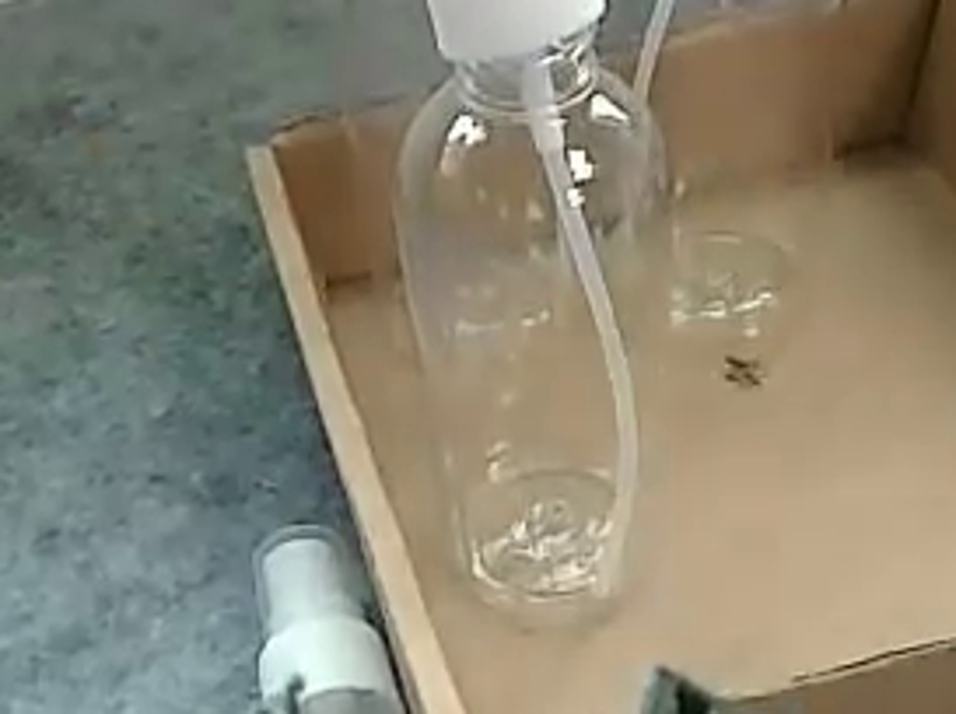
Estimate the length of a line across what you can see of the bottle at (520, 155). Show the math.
Physical span ~ 3.7 cm
Edges: (400, 155), (660, 155)
Span in pixels = 660 - 400 = 260 px
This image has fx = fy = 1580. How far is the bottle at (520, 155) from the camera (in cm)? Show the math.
Depth = focal length * physical span / span in pixels = 1580 * 3.7 / 260 = 22.5 cm
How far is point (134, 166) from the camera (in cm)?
37.8
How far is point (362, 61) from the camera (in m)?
0.272
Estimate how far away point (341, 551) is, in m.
0.281
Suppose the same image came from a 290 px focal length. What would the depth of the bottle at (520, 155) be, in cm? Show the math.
Depth = focal length * physical span / span in pixels = 290 * 3.7 / 260 = 4.1 cm
